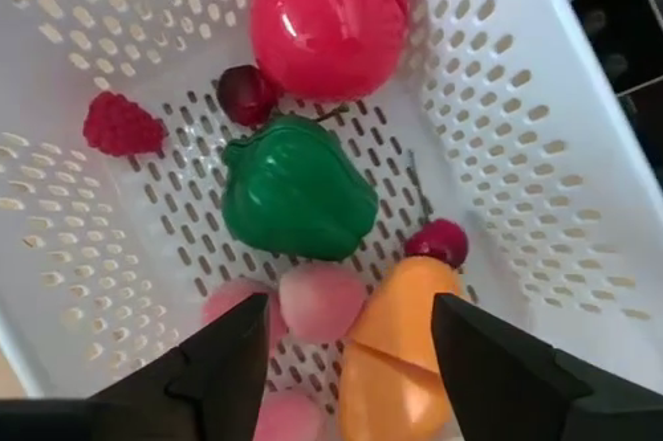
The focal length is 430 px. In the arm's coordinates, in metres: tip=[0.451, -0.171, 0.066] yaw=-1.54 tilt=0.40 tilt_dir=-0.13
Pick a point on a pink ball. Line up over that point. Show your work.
Pink ball: pixel (322, 302)
Going straight down, the gripper lands at: (340, 299)
Error right in the picture: about -0.006 m
Error up in the picture: about -0.001 m
Picture right, in the arm's axes = (cos(yaw), sin(yaw)) = (cos(-1.54), sin(-1.54)) = (0.031, -1.000)
Picture up, in the arm's axes = (-sin(yaw), cos(yaw)) = (1.000, 0.031)
Move = error right * picture right + error up * picture up = -0.006 * (0.031, -1.000) + (-0.001) * (1.000, 0.031) = (-0.001, 0.006) m
Target = tip + move = (0.451, -0.171) + (-0.001, 0.006) = (0.450, -0.165) m
Length of the move = sqrt((-0.001)^2 + 0.006^2) = 0.006 m
Lined up already (within 0.02 m)? 0.006 < 0.02, so yes
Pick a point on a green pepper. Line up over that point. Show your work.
Green pepper: pixel (297, 191)
Going straight down, the gripper lands at: (340, 299)
Error right in the picture: about -0.015 m
Error up in the picture: about 0.036 m
Picture right, in the arm's axes = (cos(yaw), sin(yaw)) = (cos(-1.54), sin(-1.54)) = (0.031, -1.000)
Picture up, in the arm's axes = (-sin(yaw), cos(yaw)) = (1.000, 0.031)
Move = error right * picture right + error up * picture up = -0.015 * (0.031, -1.000) + 0.036 * (1.000, 0.031) = (0.036, 0.016) m
Target = tip + move = (0.451, -0.171) + (0.036, 0.016) = (0.487, -0.155) m
Length of the move = sqrt(0.036^2 + 0.016^2) = 0.039 m
Lined up already (within 0.02 m)? 0.039 >= 0.02, so no
